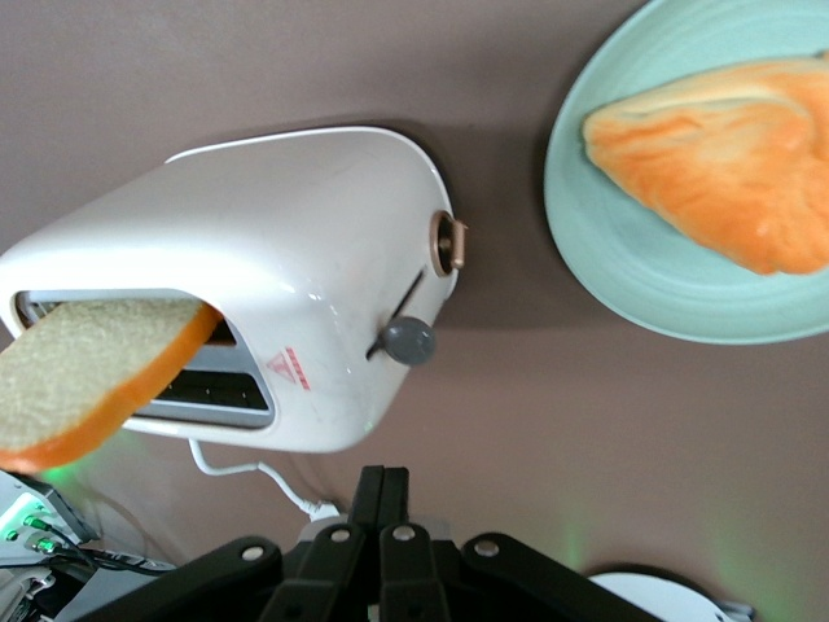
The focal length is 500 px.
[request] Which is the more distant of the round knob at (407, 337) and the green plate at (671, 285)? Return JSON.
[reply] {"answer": "green plate"}
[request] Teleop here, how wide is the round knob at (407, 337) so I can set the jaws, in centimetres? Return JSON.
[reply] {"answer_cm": 2.3}
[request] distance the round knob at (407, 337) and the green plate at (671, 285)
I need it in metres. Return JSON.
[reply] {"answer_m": 0.184}
